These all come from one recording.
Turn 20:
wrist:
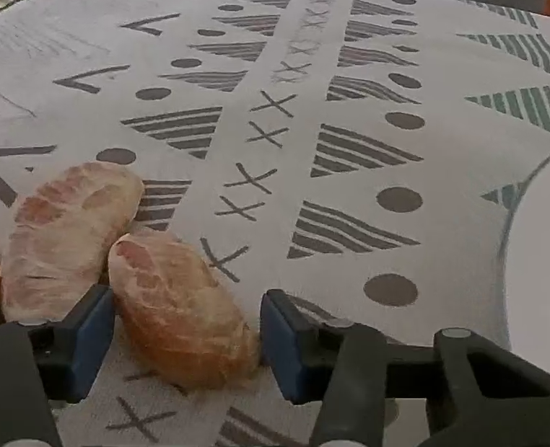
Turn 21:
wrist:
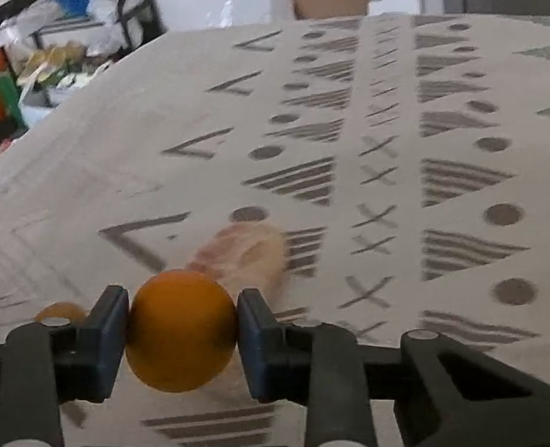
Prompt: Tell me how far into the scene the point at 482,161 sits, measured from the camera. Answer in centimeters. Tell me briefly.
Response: Close to 27.0 cm.

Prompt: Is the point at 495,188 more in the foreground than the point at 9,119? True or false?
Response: true

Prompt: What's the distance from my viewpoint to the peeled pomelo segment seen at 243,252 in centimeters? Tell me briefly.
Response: Looks like 23.3 cm.

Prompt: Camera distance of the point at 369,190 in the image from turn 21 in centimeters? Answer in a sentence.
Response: It's roughly 27.2 cm from the lens.

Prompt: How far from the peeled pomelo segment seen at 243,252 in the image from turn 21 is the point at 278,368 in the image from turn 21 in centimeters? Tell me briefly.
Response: approx 13.6 cm

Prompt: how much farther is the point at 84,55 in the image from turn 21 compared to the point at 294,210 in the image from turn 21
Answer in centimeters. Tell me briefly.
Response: Looks like 146.2 cm.

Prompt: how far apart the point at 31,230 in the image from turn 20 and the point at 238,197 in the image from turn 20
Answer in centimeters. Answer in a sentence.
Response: It's about 8.4 cm.

